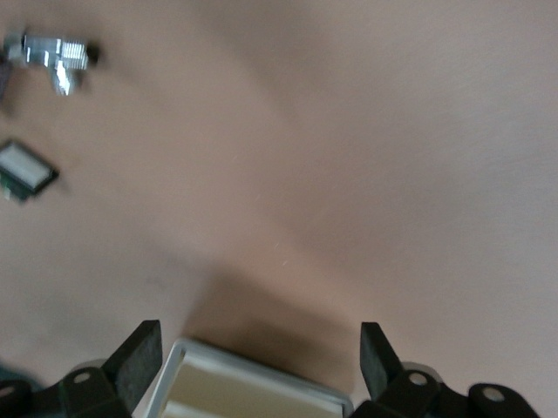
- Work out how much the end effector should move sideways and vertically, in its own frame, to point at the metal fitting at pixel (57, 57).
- 14.9 cm to the left / 16.5 cm up
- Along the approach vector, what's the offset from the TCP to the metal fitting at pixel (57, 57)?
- about 8.7 cm
